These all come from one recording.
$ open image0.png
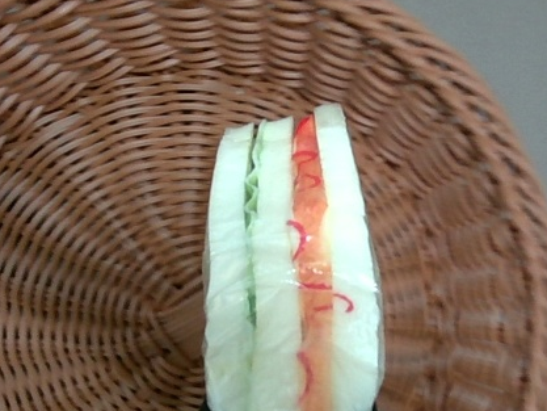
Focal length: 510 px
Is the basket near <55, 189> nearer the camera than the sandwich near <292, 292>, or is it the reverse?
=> sandwich
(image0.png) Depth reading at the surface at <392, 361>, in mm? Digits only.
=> 227
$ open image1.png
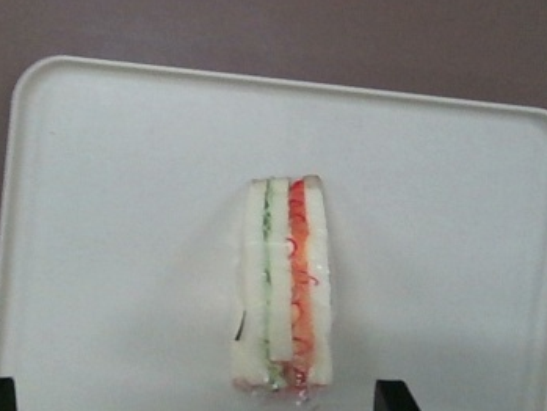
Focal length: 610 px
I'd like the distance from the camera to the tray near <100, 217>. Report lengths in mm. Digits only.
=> 408
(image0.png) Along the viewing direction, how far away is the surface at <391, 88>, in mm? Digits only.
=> 203
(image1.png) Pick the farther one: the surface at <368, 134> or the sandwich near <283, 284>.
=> surface at <368, 134>
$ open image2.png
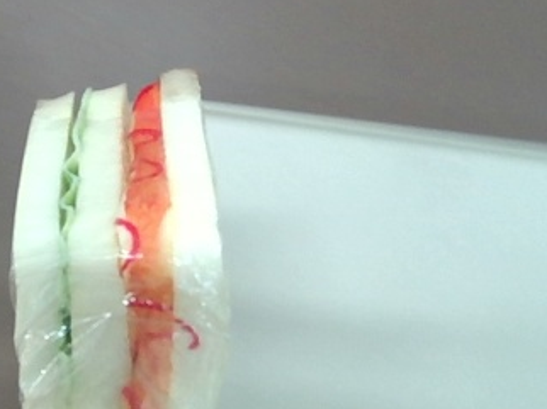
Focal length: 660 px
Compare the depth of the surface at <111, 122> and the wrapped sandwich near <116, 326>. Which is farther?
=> surface at <111, 122>
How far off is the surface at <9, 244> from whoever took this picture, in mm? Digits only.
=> 397
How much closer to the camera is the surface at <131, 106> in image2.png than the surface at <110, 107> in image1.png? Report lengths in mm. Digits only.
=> 245
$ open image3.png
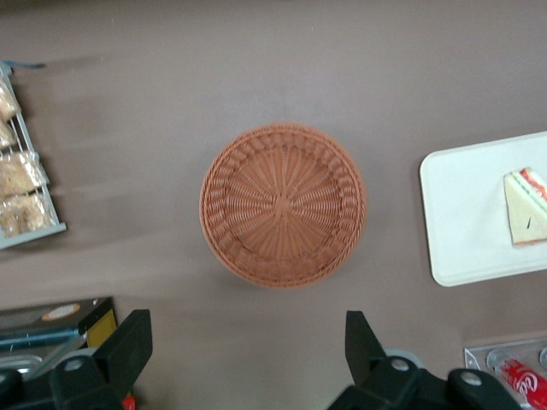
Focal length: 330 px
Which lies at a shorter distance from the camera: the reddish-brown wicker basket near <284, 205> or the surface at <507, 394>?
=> surface at <507, 394>
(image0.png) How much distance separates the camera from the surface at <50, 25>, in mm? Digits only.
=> 199
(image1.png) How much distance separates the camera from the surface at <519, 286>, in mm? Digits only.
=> 418
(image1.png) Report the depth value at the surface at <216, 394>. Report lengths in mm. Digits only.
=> 415
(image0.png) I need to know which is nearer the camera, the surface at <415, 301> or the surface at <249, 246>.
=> surface at <249, 246>
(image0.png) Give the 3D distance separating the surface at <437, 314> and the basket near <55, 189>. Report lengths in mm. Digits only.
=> 177
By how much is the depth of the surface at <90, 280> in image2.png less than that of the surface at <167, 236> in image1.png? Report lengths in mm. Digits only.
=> 285
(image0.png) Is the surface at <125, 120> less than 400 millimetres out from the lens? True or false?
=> true
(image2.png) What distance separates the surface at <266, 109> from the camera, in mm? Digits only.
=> 430
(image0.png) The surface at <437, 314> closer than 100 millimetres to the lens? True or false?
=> false
